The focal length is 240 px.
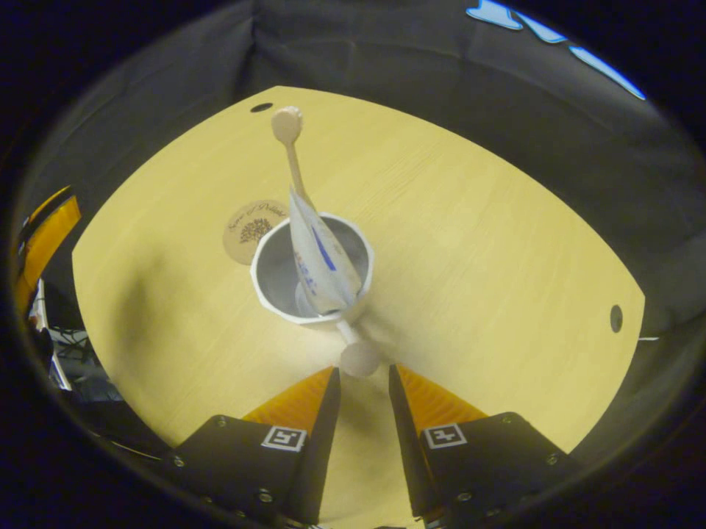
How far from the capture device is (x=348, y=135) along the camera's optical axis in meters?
0.390

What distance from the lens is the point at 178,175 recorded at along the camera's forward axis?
0.346 meters

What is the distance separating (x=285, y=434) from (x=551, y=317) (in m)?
0.319

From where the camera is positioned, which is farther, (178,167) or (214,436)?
(178,167)

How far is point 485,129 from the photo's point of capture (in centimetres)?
40.0

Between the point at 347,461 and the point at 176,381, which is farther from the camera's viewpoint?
the point at 176,381

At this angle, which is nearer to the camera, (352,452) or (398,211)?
(352,452)

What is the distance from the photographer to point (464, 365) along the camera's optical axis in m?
0.215

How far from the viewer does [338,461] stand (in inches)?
6.30

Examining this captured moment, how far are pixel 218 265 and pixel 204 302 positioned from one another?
0.053 metres

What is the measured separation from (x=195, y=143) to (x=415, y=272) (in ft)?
1.798

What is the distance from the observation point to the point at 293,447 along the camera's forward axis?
0.189ft

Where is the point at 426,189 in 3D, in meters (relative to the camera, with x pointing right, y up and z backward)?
(0.104, 0.123, -0.321)

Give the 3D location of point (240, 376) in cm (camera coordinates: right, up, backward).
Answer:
(-11.8, -12.7, -20.4)

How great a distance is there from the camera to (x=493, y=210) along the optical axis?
30.9cm

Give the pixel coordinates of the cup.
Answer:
(276, 270)

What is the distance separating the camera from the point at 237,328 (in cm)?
22.7

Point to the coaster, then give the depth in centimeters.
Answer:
(249, 228), 28.0 centimeters

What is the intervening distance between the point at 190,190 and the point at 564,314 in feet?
1.954
